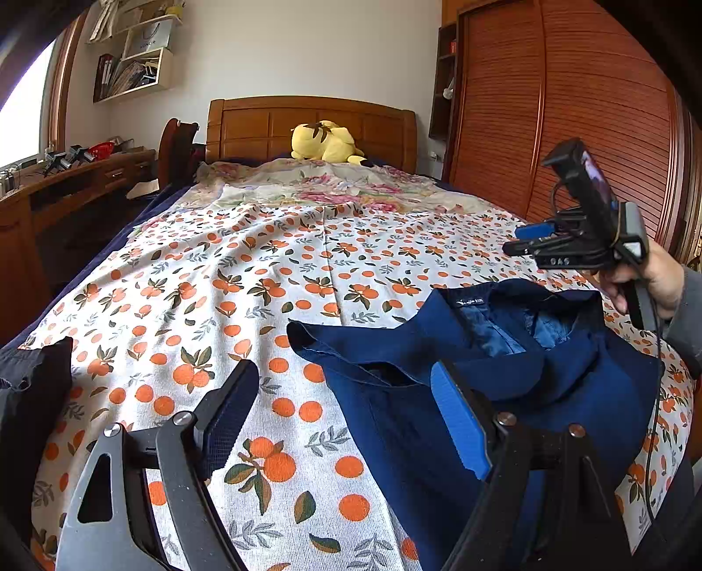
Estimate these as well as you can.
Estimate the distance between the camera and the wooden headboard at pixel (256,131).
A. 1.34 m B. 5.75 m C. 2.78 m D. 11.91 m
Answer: A.
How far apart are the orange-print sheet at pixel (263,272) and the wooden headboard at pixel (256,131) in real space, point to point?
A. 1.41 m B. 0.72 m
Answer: A.
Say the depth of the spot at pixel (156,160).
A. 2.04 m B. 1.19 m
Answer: B.
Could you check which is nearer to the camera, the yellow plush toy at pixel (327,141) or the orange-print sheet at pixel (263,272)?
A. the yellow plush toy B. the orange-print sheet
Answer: B.
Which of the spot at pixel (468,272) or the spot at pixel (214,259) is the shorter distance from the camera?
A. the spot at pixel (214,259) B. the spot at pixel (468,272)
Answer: A.
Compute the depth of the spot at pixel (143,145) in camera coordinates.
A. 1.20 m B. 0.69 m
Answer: A.
